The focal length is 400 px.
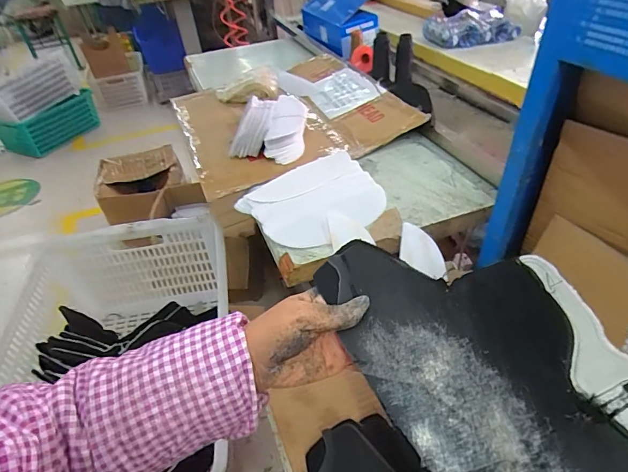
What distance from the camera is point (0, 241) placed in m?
1.94

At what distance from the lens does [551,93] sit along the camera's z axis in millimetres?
430

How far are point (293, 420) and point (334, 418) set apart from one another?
1.88 inches

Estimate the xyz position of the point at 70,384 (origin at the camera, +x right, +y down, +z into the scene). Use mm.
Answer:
(-206, 126, 339)

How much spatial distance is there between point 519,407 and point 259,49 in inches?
59.62

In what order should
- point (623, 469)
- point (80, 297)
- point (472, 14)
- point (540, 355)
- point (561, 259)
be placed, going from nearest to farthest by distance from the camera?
point (623, 469) → point (540, 355) → point (561, 259) → point (80, 297) → point (472, 14)

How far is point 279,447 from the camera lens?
45.3cm

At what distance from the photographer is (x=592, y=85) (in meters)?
0.43

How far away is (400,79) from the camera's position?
105.5 centimetres

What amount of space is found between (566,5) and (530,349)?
1.069 feet

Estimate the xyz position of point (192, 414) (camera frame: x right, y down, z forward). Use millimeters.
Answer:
(-99, 145, 323)

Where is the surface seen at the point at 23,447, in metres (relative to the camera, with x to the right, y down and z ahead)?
(-0.196, 0.142, 0.270)

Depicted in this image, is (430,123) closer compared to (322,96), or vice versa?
(430,123)

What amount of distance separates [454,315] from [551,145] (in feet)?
0.98

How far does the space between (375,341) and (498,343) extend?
9.0cm

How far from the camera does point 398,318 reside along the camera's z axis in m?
0.31

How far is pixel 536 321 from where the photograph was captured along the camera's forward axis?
31.4 cm

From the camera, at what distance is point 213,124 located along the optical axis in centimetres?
101.1

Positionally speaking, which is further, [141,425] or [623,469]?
[141,425]

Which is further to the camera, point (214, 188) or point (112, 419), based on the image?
point (214, 188)

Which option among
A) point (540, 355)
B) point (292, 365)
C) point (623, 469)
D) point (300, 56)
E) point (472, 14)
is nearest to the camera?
point (623, 469)

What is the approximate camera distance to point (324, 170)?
725 mm

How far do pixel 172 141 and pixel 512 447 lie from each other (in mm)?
2376
